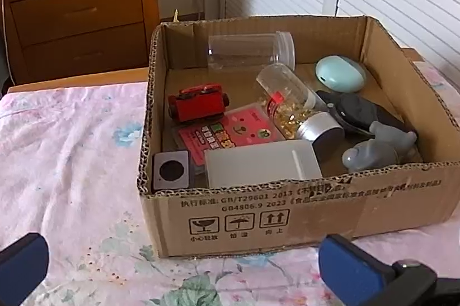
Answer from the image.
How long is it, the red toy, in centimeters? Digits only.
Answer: 5.2
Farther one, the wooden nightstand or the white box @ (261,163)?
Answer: wooden nightstand
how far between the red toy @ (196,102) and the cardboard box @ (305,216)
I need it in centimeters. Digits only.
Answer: 14.0
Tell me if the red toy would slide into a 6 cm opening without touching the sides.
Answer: Yes
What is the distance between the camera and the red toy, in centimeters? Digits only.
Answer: 35.9
